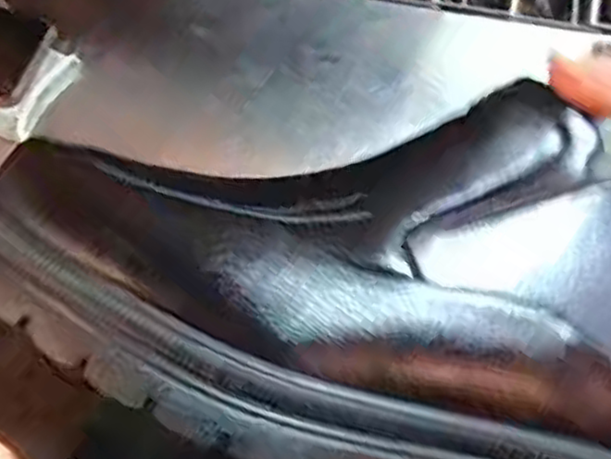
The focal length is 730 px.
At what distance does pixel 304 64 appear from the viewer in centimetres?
55.0

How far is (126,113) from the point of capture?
21.18 inches

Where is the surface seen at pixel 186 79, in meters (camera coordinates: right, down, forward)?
(-0.090, -0.115, 0.550)

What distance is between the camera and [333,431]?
0.217 metres

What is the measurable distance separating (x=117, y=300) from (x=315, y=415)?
0.221 ft

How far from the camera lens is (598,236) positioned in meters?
0.241

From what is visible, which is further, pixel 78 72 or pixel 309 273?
pixel 78 72

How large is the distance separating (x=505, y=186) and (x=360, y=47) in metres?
0.341

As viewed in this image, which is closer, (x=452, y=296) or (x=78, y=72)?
(x=452, y=296)

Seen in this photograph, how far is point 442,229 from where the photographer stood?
9.38 inches

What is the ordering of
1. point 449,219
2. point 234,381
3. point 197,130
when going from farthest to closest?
point 197,130
point 449,219
point 234,381

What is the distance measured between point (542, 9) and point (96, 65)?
87.9 cm

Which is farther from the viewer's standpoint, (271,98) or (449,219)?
(271,98)

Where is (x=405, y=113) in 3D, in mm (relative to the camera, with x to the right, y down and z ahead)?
(75, -87, 539)

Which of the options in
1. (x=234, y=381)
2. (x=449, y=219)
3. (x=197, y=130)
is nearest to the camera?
(x=234, y=381)

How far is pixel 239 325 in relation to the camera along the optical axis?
0.772 ft

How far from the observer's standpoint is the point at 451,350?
0.230 m

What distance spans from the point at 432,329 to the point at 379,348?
0.018m

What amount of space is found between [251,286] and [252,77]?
33.8cm

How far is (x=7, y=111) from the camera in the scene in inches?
21.49

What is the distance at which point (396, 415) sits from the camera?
0.221m

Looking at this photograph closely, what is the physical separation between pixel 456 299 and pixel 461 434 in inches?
1.57

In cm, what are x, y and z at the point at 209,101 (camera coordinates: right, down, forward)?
(-7.2, -9.7, 54.5)
